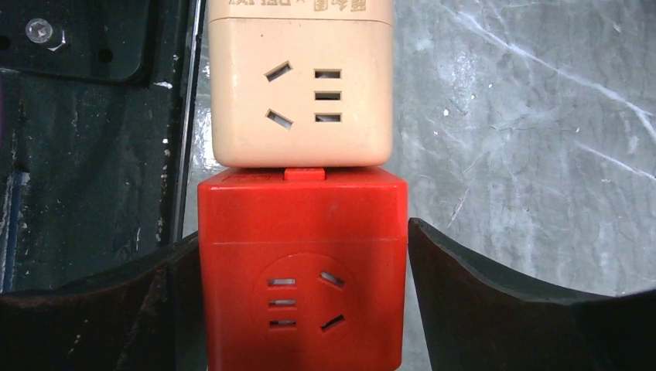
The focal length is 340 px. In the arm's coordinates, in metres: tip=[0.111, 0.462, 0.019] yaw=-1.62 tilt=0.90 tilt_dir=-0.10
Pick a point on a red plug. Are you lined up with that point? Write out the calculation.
Red plug: at (304, 229)
Going straight down, the gripper lands at: (321, 226)
Error right in the picture ≈ -0.006 m
Error up in the picture ≈ 0.004 m
Picture right, in the arm's axes = (cos(yaw), sin(yaw)) = (cos(-1.62), sin(-1.62)) = (-0.049, -0.999)
Picture up, in the arm's axes = (-sin(yaw), cos(yaw)) = (0.999, -0.049)
Move = error right · picture right + error up · picture up = -0.006 · (-0.049, -0.999) + 0.004 · (0.999, -0.049) = (0.004, 0.006) m
Goal = tip + move = (0.111, 0.462) + (0.004, 0.006) = (0.115, 0.468) m
Distance to move = √(0.004² + 0.006²) = 0.007 m
Lined up (within 0.02 m)? 0.007 < 0.02, so yes
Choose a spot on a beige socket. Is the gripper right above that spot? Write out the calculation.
Beige socket: at (302, 61)
Going straight down, the gripper lands at: (321, 226)
Error right in the picture ≈ -0.007 m
Error up in the picture ≈ 0.053 m
Picture right, in the arm's axes = (cos(yaw), sin(yaw)) = (cos(-1.62), sin(-1.62)) = (-0.049, -0.999)
Picture up, in the arm's axes = (-sin(yaw), cos(yaw)) = (0.999, -0.049)
Move = error right · picture right + error up · picture up = -0.007 · (-0.049, -0.999) + 0.053 · (0.999, -0.049) = (0.053, 0.004) m
Goal = tip + move = (0.111, 0.462) + (0.053, 0.004) = (0.164, 0.466) m
Distance to move = √(0.053² + 0.004²) = 0.053 m
Lined up (within 0.02 m)? 0.053 ≥ 0.02, so no
